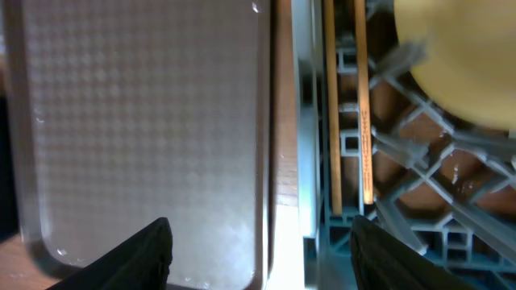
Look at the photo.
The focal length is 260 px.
- Left or right: where is the large brown serving tray at x=138, y=121 relative to the jaws? Format: JSON
- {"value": "left"}
- how much left or right till im lined up with the grey dishwasher rack at x=310, y=162
(Unit: m) Format: JSON Positive means right.
- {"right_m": 0.027}
- how far ahead along the gripper direction is the large brown serving tray at x=138, y=121
(Unit: m) Format: JSON
- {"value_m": 0.176}
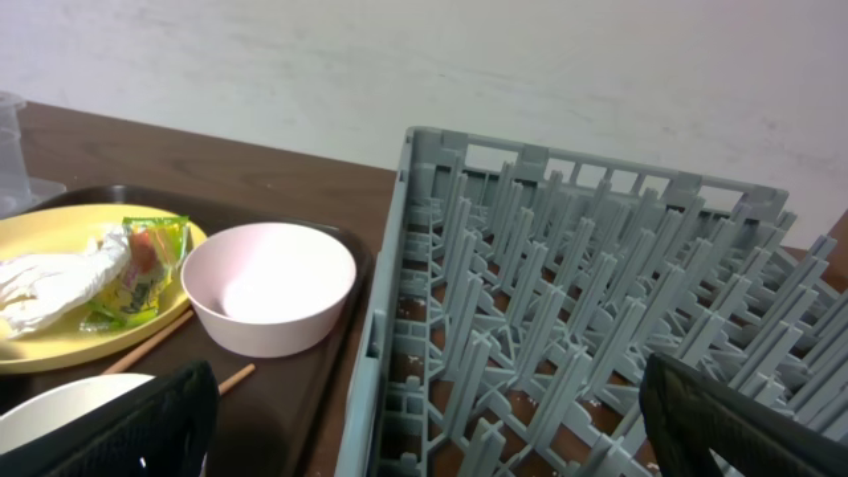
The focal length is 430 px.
- Left or right: where is the white bowl at x=269, y=288 relative to the jaws? Format: JSON
- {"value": "left"}
- how much left or right till im lined up with the wrapper at x=147, y=265
(Unit: m) Format: JSON Use signs: + is right.
- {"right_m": -0.217}
- how far ahead along the gripper direction is the rack at x=582, y=305
(Unit: m) Format: JSON
- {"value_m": 0.220}
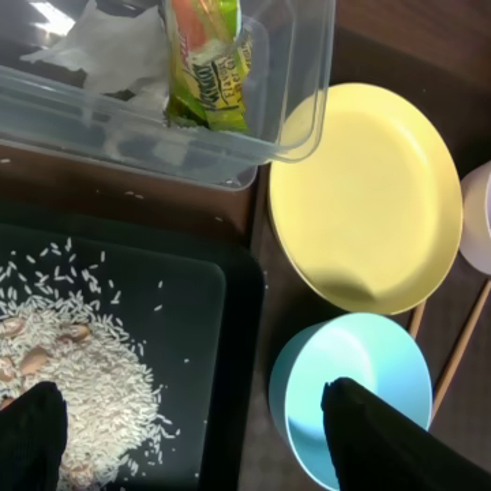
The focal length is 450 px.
- Left or right: where is the rice at x=64, y=368 relative to the jaws? Format: JSON
- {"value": "left"}
- how far ahead along the gripper direction is the rice at x=64, y=368
(Unit: m) Format: JSON
- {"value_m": 0.145}
